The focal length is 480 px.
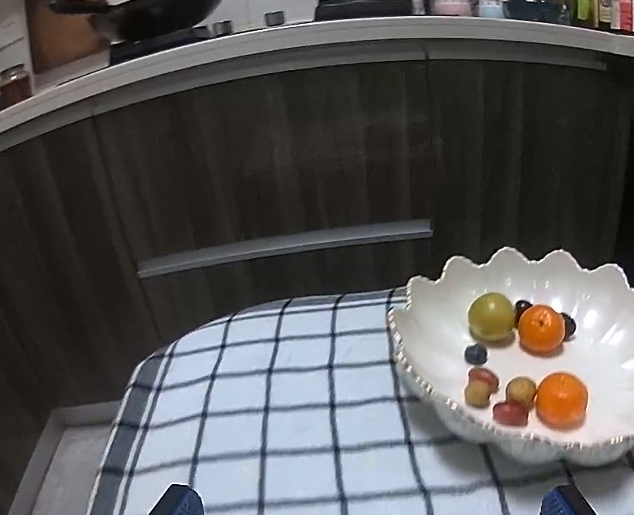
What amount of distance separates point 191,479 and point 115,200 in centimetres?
65.2

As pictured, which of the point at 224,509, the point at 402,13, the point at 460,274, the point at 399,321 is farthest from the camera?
the point at 402,13

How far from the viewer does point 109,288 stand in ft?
3.068

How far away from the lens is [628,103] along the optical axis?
74.4 centimetres

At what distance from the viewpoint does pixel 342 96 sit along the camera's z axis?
0.794 m

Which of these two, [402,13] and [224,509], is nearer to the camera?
[224,509]

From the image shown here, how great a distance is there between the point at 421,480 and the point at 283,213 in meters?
0.634

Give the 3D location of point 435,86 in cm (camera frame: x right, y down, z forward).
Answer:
(19.7, -31.0, 78.6)

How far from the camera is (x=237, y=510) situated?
316 mm

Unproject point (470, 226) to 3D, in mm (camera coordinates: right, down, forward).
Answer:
(299, -69, 905)

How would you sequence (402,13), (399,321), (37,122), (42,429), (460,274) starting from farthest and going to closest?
(42,429) > (402,13) > (37,122) > (460,274) > (399,321)

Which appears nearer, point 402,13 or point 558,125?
point 558,125

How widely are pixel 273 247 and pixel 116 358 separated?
462mm

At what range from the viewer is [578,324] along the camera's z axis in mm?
441

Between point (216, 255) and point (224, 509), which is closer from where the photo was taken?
point (224, 509)

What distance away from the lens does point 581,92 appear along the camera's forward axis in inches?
30.58

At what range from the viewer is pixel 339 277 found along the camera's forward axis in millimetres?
946

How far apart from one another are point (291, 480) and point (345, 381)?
12.4cm

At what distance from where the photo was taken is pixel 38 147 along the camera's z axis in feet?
2.599

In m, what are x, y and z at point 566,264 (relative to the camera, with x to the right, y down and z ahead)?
(0.270, -0.003, 0.469)

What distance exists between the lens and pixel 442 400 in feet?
0.996

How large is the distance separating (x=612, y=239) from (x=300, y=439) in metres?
0.834

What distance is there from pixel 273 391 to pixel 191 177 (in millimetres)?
530
